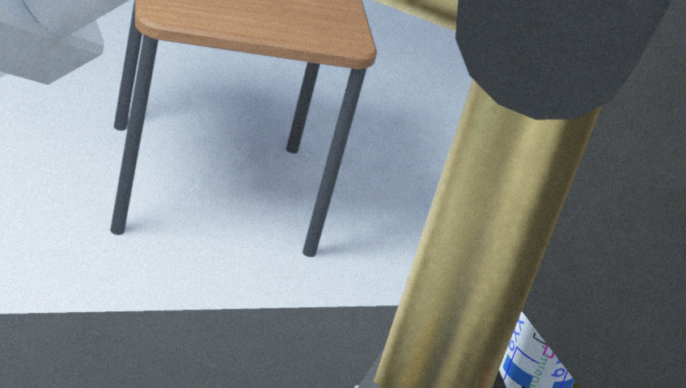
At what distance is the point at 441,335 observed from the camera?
787mm

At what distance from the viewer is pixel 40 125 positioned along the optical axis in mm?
2876

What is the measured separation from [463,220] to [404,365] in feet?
0.368

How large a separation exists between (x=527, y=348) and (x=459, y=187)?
0.331 metres

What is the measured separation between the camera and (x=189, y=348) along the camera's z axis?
1.094m

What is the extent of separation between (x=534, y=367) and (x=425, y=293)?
0.951 ft

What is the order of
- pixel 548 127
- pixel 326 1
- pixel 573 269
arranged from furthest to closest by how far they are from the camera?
pixel 326 1 > pixel 573 269 > pixel 548 127

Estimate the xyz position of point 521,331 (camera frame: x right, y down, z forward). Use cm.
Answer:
(13.7, 10.6, 104.6)

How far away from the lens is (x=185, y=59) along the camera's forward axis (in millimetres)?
3260

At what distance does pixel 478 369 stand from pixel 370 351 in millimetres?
349

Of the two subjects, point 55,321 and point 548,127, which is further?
point 55,321

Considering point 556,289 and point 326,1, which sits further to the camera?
point 326,1

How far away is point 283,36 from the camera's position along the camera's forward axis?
2.449 meters

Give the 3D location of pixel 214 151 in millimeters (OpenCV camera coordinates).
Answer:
(-277, -92, 2949)

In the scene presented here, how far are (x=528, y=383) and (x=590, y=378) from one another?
14.6 centimetres

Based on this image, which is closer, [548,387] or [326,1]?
[548,387]

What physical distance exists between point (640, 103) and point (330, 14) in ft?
5.759

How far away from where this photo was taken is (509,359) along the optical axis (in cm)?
106.3

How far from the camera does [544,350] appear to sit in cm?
103.5

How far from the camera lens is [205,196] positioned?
9.186ft

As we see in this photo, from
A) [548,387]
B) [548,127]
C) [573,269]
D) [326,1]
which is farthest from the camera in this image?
[326,1]

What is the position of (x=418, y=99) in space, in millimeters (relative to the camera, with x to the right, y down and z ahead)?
(186, -232, 3363)

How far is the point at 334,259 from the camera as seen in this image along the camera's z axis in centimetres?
272.1
